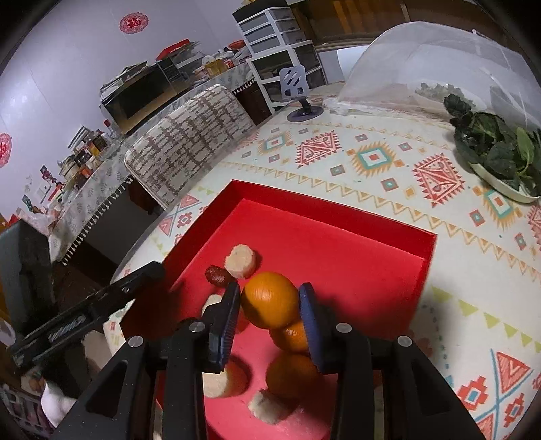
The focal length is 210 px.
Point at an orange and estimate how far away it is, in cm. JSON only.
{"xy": [269, 300], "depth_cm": 10.8}
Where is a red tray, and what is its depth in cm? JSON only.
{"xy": [338, 217], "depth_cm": 17.9}
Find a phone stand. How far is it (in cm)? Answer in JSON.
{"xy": [301, 91], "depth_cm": 33.0}
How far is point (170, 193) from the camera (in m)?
0.526
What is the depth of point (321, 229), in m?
0.198
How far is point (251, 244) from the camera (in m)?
0.223
